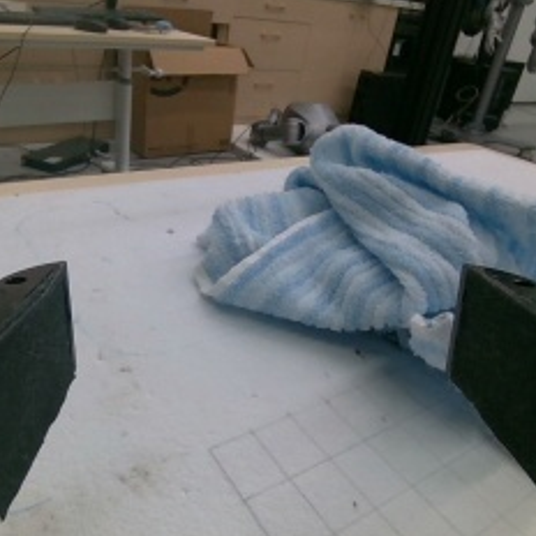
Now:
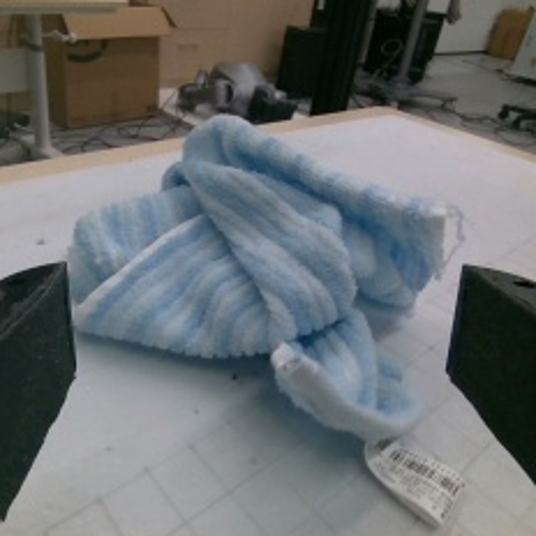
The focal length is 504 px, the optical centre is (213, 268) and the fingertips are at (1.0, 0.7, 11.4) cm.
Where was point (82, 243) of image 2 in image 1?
[222, 226]
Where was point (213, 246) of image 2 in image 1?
[339, 237]
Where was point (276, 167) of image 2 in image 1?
[402, 169]
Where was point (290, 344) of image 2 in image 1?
[422, 316]
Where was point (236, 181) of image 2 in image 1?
[366, 179]
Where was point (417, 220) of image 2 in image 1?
out of view
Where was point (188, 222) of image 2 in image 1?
[315, 216]
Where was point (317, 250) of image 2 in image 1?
[448, 237]
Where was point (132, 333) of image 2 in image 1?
[269, 304]
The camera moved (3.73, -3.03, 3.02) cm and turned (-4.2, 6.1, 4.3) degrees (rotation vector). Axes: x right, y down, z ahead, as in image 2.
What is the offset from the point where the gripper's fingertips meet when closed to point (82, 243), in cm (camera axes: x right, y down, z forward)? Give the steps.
Match in image 1: (222, 226)
Lens distortion: small
With the camera's turn undone = (222, 226) rotated by (4.2, -6.1, -4.3) degrees = (163, 190)
Shift in x = 163 - 82 = 81 px
Pixels from centre = 163 - 213 = -50 px
Depth = (focal length * move right - pixels from centre * move ahead) / shift = (504 * 3.73 - (-50) * 3.02) / 81 = (1879.92 - (-151)) / 81 = 2030.92 / 81 = 25.1 cm
Right of the camera = (x - centre x) * depth / focal length = (82 - 213) * 25.1 / 504 = -6.5 cm
Down from the camera = (y - centre y) * depth / focal length = (243 - 268) * 25.1 / 504 = -1.2 cm
Offset = (right, down, depth) - fingertips = (-6.5, -1.2, 25.1) - (1.0, 0.7, 11.4) = (-7.5, -1.9, 13.7) cm
Between the fingers? no
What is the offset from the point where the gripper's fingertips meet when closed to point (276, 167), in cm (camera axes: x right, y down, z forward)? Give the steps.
Match in image 1: (402, 169)
Lens distortion: small
With the camera's turn undone = (402, 169) rotated by (4.2, -6.1, -4.3) degrees = (337, 122)
Shift in x = 337 - 276 = 61 px
Pixels from centre = 337 - 213 = 124 px
Depth = (focal length * move right - pixels from centre * move ahead) / shift = (504 * 3.73 - 124 * 3.02) / 61 = (1879.92 - 374.48) / 61 = 1505.44 / 61 = 24.7 cm
Right of the camera = (x - centre x) * depth / focal length = (276 - 213) * 24.7 / 504 = 3.1 cm
Down from the camera = (y - centre y) * depth / focal length = (167 - 268) * 24.7 / 504 = -4.9 cm
Offset = (right, down, depth) - fingertips = (3.1, -4.9, 24.7) - (1.0, 0.7, 11.4) = (2.1, -5.6, 13.3) cm
Between the fingers? no
